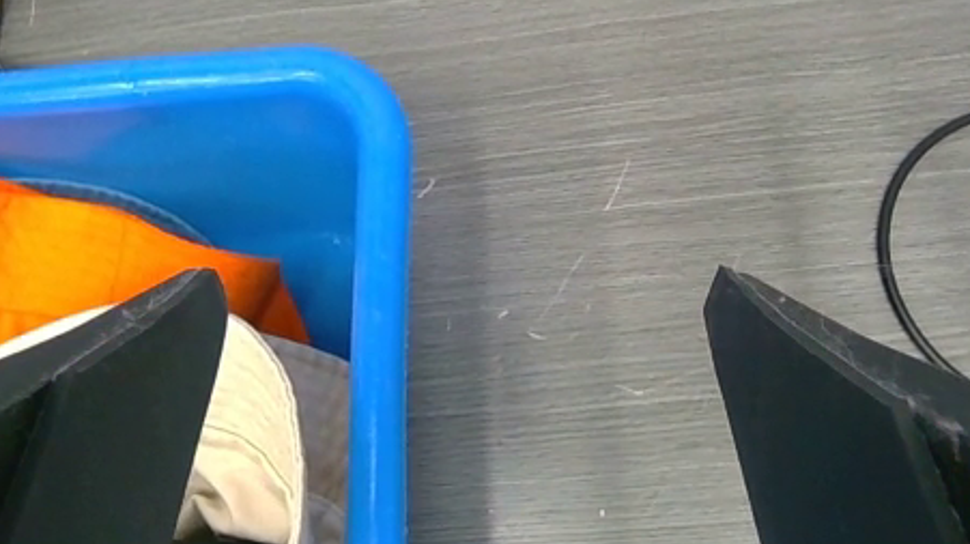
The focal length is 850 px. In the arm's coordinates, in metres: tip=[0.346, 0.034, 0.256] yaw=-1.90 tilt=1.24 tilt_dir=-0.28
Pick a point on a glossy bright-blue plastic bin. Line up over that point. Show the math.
Glossy bright-blue plastic bin: at (274, 149)
Going straight down, the gripper lands at: (545, 423)
Gap right in the picture ≈ -0.099 m
Gap up in the picture ≈ 0.098 m
Picture right, in the arm's axes = (cos(yaw), sin(yaw)) = (cos(-1.90), sin(-1.90)) = (-0.323, -0.946)
Picture up, in the arm's axes = (-sin(yaw), cos(yaw)) = (0.946, -0.323)
Move = gap right × picture right + gap up × picture up = -0.099 × (-0.323, -0.946) + 0.098 × (0.946, -0.323) = (0.125, 0.062) m
Target = tip + move = (0.346, 0.034) + (0.125, 0.062) = (0.471, 0.096) m
Length of the move = √(0.125² + 0.062²) = 0.140 m
Lined up already (within 0.02 m)? 0.140 ≥ 0.02, so no
